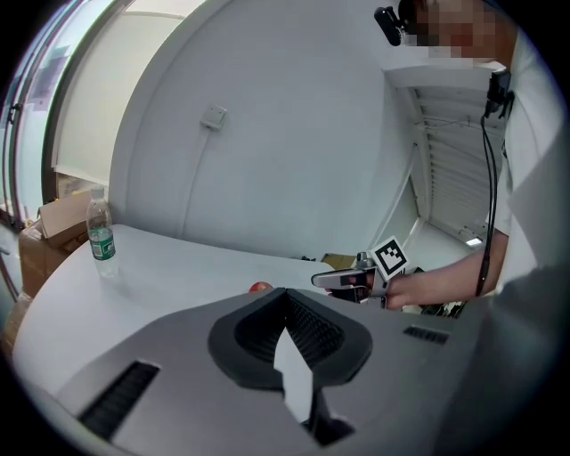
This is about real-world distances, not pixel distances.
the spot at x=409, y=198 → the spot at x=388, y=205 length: 170.5 centimeters
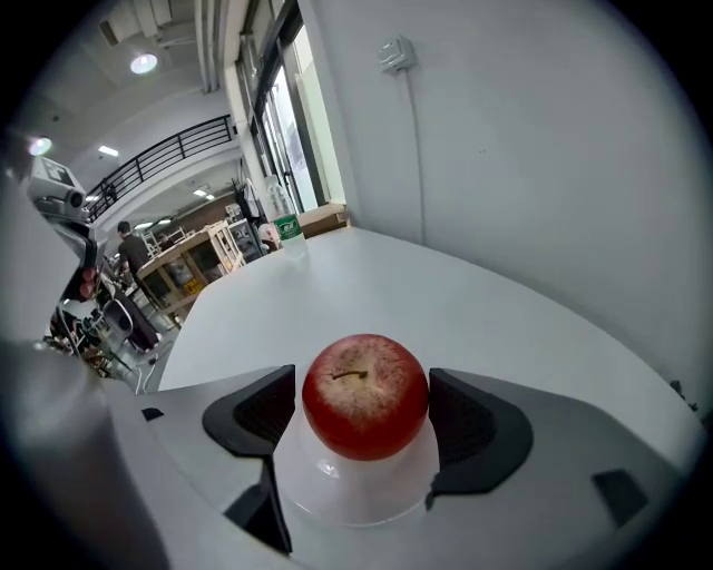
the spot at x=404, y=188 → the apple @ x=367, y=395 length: 52.0 centimeters
